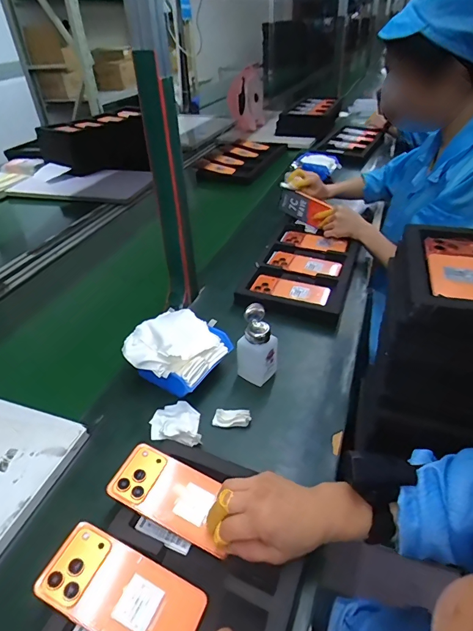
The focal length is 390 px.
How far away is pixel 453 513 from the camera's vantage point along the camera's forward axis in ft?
1.262

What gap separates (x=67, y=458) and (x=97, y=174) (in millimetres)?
1273

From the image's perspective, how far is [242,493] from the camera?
432mm

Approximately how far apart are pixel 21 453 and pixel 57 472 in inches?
2.54

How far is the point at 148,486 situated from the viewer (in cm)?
48.4

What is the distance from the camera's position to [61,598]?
0.390 m

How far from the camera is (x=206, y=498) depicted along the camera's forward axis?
489mm

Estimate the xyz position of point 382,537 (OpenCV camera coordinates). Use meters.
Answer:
(0.154, 0.234, 0.416)

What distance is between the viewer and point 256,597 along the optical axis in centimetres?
40.0

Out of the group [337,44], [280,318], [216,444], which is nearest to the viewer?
[216,444]

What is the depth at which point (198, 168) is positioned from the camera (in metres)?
1.538

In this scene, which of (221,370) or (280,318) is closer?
(221,370)

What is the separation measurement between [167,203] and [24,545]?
551 millimetres

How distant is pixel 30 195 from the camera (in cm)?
142.8

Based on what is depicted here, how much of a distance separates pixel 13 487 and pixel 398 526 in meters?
0.468

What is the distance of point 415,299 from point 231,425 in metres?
0.319

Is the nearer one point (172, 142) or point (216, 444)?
point (216, 444)

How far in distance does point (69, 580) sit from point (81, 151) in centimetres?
151.6

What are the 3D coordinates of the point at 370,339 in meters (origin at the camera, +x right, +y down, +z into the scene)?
(0.369, 0.067, 1.086)

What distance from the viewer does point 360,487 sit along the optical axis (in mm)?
414

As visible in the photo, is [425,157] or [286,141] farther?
[286,141]

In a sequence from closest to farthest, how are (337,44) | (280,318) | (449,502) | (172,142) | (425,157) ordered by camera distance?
(449,502) → (172,142) → (280,318) → (425,157) → (337,44)

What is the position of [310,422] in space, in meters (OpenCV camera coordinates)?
(0.115, 0.168, 0.616)
